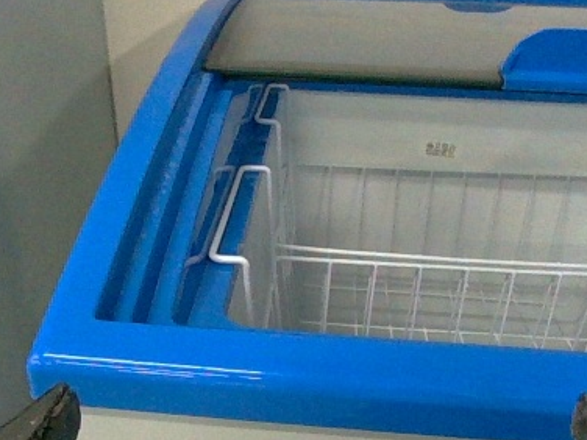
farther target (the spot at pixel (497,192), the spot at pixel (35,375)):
The spot at pixel (497,192)
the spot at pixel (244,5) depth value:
59.6 centimeters
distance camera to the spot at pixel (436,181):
75.9 centimeters
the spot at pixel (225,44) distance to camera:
50.1 centimeters
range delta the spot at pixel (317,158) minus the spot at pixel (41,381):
53.4 centimeters
